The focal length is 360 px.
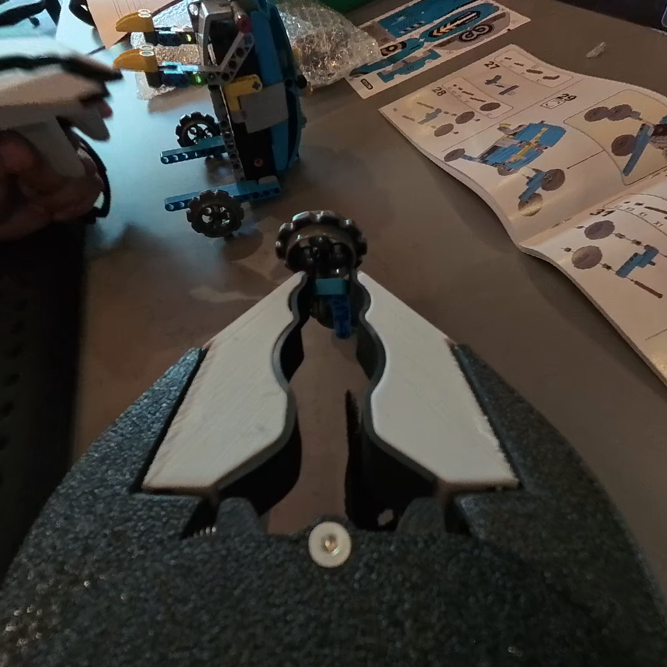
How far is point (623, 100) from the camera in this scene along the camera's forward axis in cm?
22.4

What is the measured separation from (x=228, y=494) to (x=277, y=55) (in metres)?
0.250

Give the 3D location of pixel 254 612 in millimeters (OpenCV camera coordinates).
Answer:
(-10, 34, 47)

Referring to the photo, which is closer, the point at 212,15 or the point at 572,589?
the point at 572,589

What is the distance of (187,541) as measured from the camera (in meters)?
0.054

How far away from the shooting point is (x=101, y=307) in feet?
0.909

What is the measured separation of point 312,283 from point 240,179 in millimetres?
180

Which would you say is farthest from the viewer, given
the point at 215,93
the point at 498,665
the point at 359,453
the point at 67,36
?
the point at 67,36

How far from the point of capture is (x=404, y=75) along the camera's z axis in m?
0.321

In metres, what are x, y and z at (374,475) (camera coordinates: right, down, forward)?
(0.008, 0.028, 0.076)

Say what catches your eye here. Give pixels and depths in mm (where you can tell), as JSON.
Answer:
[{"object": "blue brick-built vehicle", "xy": [248, 74], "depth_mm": 216}, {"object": "bubble-wrap bag", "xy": [318, 32], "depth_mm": 309}, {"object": "sticker sheet", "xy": [426, 37], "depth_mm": 341}, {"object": "open instruction booklet", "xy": [558, 178], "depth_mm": 212}, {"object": "grey table", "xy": [417, 300]}]

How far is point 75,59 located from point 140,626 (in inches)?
9.91

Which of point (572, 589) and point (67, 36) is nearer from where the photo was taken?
point (572, 589)

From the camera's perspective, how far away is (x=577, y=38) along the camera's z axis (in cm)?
28.8

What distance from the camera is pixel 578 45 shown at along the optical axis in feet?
0.930

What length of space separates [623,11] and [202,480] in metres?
0.441

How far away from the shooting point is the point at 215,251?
10.83 inches

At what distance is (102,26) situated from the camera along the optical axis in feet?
1.654
